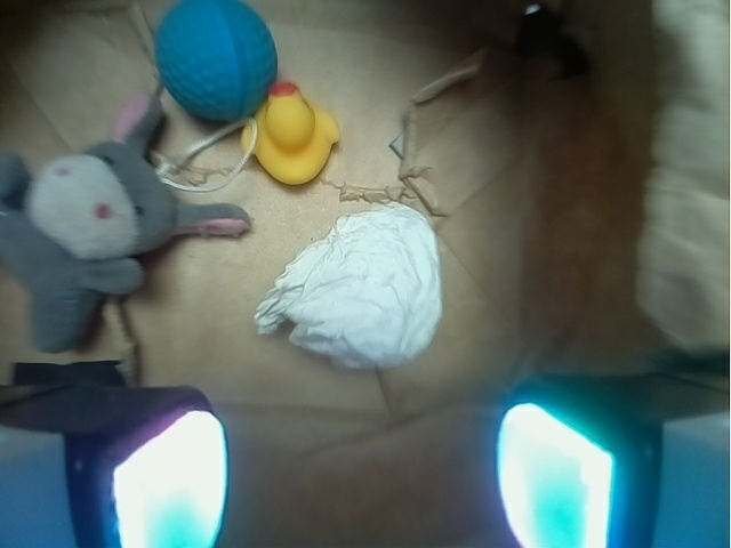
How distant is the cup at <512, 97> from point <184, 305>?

This photo doesn't show any cup.

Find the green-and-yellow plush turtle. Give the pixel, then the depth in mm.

I can't see the green-and-yellow plush turtle here.

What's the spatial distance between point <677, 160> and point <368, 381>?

120mm

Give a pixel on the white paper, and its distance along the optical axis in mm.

<362, 284>, 112mm

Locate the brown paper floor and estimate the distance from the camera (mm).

<343, 104>, 150mm

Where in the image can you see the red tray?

No red tray in view, so I can't say.

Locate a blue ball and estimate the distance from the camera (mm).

<216, 57>, 110mm

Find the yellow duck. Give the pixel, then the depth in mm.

<291, 138>, 128mm

